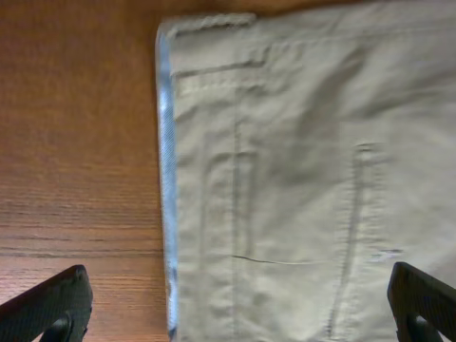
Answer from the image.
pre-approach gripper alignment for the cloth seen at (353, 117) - Right: 8 centimeters and up: 1 centimeter.
